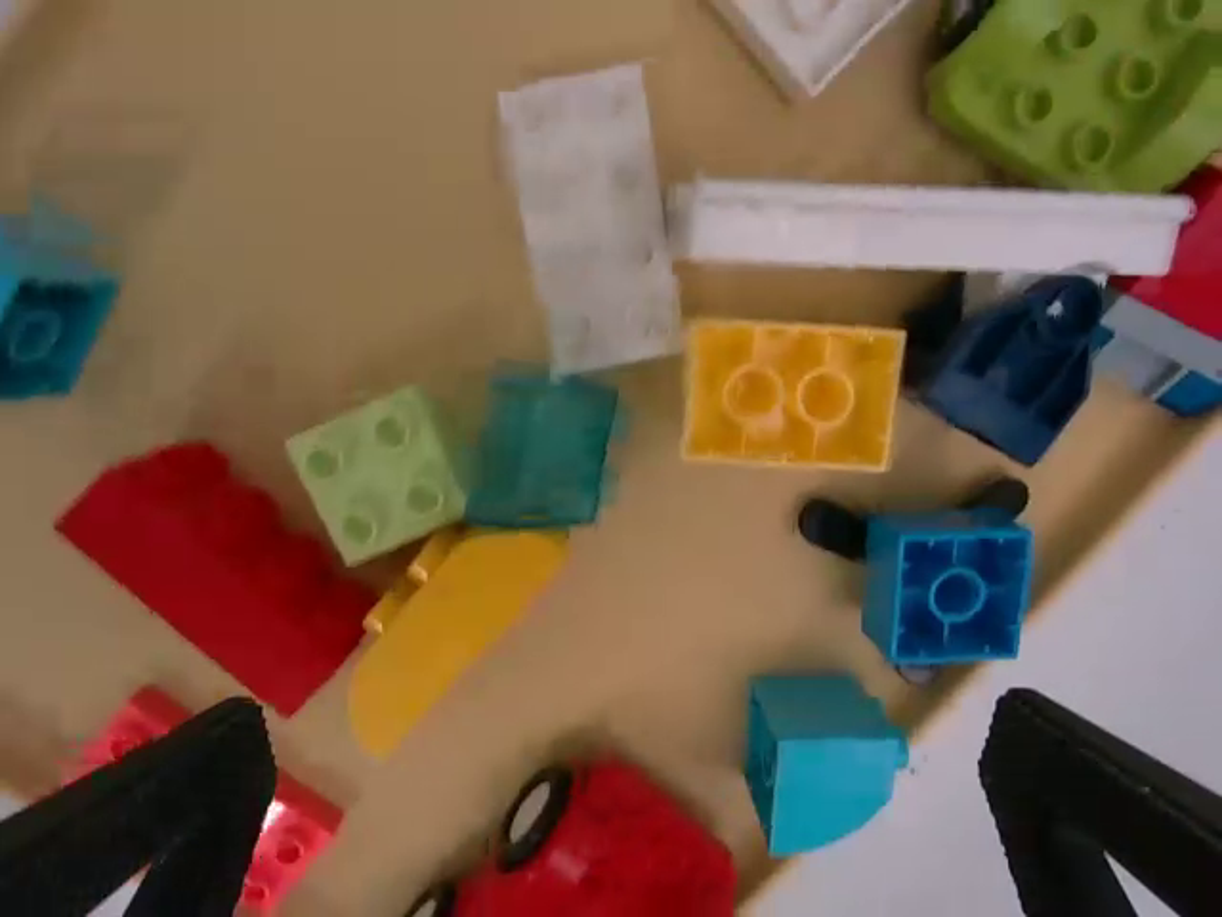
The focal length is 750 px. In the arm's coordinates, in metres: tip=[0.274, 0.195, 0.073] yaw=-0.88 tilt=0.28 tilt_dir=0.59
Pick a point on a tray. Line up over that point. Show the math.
Tray: pixel (669, 595)
Going straight down, the gripper lands at: (618, 527)
Error right in the picture ≈ 0.014 m
Error up in the picture ≈ -0.019 m
Picture right, in the arm's axes = (cos(yaw), sin(yaw)) = (cos(-0.88), sin(-0.88)) = (0.637, -0.771)
Picture up, in the arm's axes = (-sin(yaw), cos(yaw)) = (0.771, 0.637)
Move = error right × picture right + error up × picture up = 0.014 × (0.637, -0.771) + (-0.019) × (0.771, 0.637) = (-0.006, -0.023) m
Goal = tip + move = (0.274, 0.195) + (-0.006, -0.023) = (0.268, 0.172) m
Length of the move = √((-0.006)² + (-0.023)²) = 0.024 m
Already lined up (within 0.02 m)? 0.024 ≥ 0.02, so no
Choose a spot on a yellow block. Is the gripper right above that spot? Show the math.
Yellow block: pixel (793, 396)
Going straight down, the gripper lands at: (618, 527)
Error right in the picture ≈ 0.039 m
Error up in the picture ≈ 0.036 m
Picture right, in the arm's axes = (cos(yaw), sin(yaw)) = (cos(-0.88), sin(-0.88)) = (0.637, -0.771)
Picture up, in the arm's axes = (-sin(yaw), cos(yaw)) = (0.771, 0.637)
Move = error right × picture right + error up × picture up = 0.039 × (0.637, -0.771) + 0.036 × (0.771, 0.637) = (0.053, -0.007) m
Goal = tip + move = (0.274, 0.195) + (0.053, -0.007) = (0.327, 0.188) m
Length of the move = √(0.053² + (-0.007)²) = 0.053 m
Lined up (within 0.02 m)? 0.053 ≥ 0.02, so no
